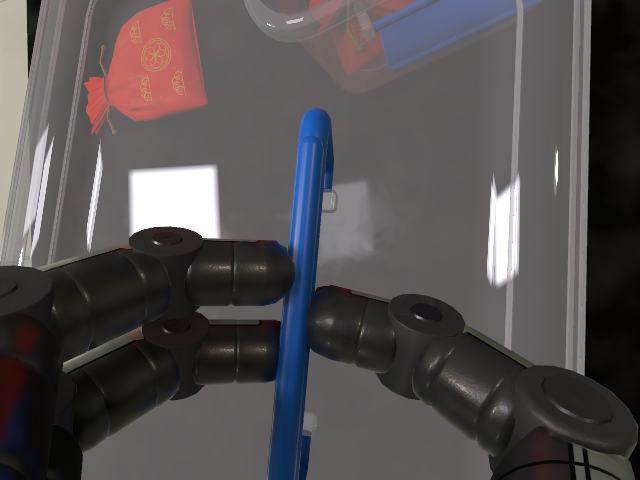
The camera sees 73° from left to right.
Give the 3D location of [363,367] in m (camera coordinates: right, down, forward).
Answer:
(0.010, 0.031, 0.104)

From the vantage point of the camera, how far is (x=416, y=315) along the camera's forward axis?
0.100m

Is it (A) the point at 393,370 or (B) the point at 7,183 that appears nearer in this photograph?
(A) the point at 393,370

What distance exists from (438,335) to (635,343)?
30.5 cm

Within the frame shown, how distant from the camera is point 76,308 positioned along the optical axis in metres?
0.075

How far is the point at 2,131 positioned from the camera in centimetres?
114.3

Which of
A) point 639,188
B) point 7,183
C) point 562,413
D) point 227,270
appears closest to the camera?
point 562,413

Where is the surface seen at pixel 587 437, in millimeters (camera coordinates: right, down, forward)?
(44, 32, 71)

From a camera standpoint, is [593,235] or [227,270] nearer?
[227,270]

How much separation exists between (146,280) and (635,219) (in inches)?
14.21

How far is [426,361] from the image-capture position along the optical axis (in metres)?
0.093

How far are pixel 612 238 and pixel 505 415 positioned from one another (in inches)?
12.22

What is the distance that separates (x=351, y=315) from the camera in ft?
0.333

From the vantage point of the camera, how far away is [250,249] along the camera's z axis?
0.325 ft

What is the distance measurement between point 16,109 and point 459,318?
137.5 centimetres

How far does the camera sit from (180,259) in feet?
0.300

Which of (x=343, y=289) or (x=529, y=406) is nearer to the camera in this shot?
(x=529, y=406)

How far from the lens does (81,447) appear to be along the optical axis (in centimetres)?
8.4

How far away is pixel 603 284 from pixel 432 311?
29.1 cm

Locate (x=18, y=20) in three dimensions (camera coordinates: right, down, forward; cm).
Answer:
(-81.7, -59.4, 117.1)

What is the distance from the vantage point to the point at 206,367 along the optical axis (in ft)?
0.338

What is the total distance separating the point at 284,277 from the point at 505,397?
52 millimetres

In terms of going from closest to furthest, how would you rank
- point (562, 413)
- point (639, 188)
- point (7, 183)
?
1. point (562, 413)
2. point (639, 188)
3. point (7, 183)
